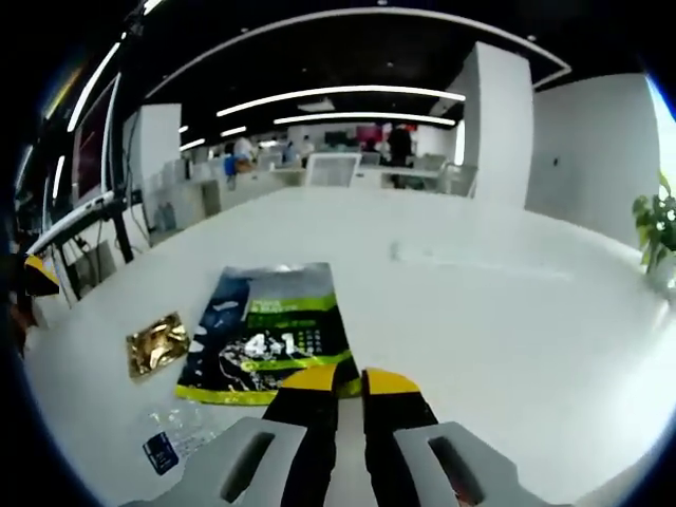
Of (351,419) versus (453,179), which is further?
(453,179)

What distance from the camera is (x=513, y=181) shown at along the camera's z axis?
198.9cm

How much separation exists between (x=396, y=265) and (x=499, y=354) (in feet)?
0.483

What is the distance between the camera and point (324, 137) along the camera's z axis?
3525 millimetres

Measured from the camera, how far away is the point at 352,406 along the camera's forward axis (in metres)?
0.103

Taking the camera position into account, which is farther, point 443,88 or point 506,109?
point 443,88

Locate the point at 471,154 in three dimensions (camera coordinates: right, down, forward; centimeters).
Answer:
(140.7, -130.0, 215.9)

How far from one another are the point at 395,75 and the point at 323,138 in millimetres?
1731

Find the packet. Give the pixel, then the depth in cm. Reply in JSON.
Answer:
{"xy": [264, 333], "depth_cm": 14.8}

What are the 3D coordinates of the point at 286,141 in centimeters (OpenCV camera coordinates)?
(-120.9, -226.7, 354.6)

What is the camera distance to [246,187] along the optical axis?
2.151 meters

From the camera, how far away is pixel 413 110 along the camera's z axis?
3255 millimetres

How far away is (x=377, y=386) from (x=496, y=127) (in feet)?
9.184

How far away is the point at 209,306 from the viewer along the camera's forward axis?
0.168 m

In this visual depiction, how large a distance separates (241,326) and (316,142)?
411.7 centimetres

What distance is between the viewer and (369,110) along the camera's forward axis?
10.820ft

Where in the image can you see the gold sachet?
(156,343)

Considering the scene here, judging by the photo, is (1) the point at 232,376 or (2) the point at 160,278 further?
(2) the point at 160,278

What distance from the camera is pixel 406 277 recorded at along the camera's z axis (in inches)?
8.88
